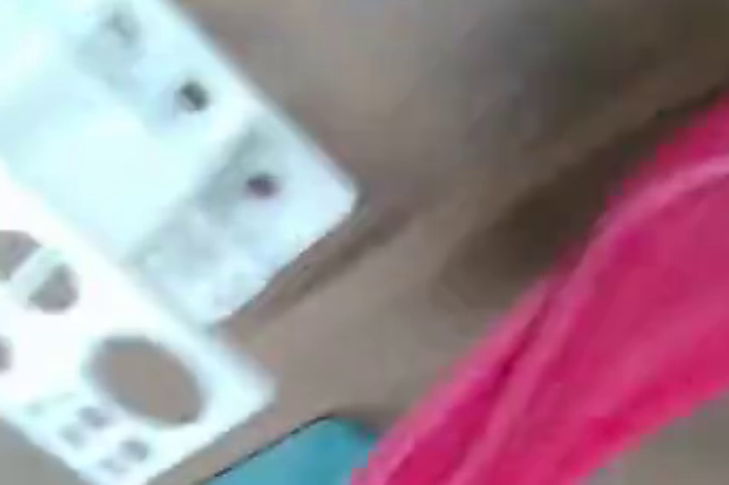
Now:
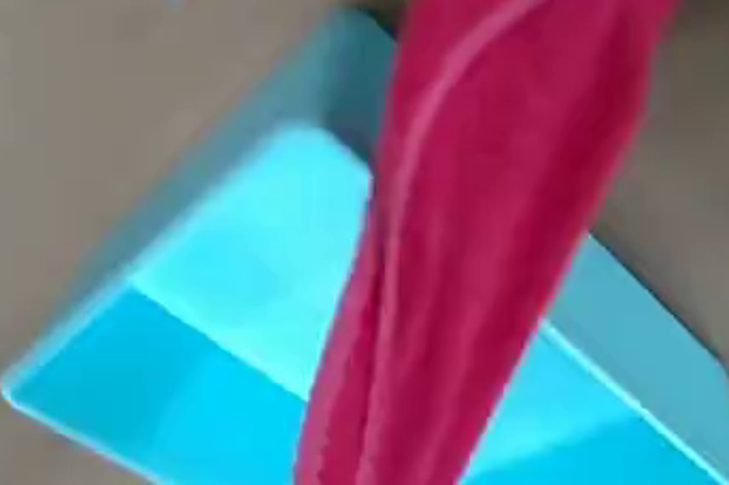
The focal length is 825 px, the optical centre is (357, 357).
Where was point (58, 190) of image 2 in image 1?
out of view
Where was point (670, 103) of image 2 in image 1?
out of view
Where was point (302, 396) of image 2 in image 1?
out of view
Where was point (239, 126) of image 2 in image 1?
out of view
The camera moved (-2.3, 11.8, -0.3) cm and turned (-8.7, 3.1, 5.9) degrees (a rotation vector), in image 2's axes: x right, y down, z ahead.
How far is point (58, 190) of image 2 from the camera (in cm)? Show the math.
Same point in image 1: out of view, so can't triangulate
Depth by eye ≈ 43.6 cm
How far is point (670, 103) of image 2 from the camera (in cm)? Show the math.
Same point in image 1: out of view, so can't triangulate
Depth by eye ≈ 35.0 cm
